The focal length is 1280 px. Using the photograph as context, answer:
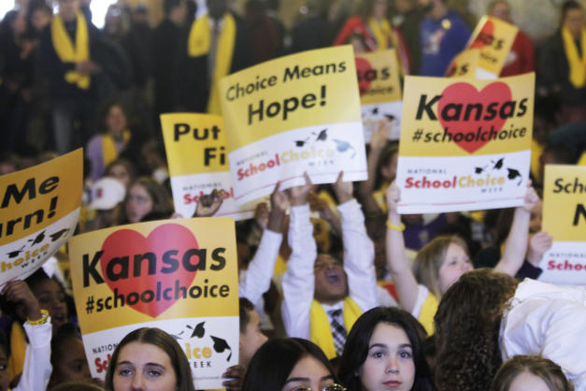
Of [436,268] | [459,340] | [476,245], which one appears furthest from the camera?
[476,245]

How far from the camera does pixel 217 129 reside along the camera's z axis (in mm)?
7789

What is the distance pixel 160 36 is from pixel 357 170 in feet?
34.0

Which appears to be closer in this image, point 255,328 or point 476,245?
point 255,328

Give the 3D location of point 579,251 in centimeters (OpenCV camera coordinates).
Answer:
(157, 30, 705)

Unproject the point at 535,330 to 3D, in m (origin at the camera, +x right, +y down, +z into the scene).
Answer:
(0.91, 0.51, 4.83)

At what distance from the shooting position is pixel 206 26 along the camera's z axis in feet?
50.9

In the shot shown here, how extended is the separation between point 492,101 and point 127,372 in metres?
3.21

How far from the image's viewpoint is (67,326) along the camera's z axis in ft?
20.5

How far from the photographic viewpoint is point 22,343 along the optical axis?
6.58m

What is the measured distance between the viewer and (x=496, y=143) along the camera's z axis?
7.17 meters

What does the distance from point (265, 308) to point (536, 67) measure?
29.8ft

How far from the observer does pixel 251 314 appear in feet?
19.9

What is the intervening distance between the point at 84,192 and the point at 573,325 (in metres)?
7.21

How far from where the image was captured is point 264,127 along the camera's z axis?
6715mm

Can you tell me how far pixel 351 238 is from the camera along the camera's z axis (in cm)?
657

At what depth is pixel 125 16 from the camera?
19877mm

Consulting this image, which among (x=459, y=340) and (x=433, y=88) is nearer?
(x=459, y=340)

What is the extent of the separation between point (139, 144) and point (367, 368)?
844cm

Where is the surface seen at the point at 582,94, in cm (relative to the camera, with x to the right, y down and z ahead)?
(327, -114, 1457)

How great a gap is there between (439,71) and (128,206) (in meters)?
6.42

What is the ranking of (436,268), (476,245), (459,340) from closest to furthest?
(459,340), (436,268), (476,245)

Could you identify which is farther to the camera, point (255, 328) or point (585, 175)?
point (585, 175)
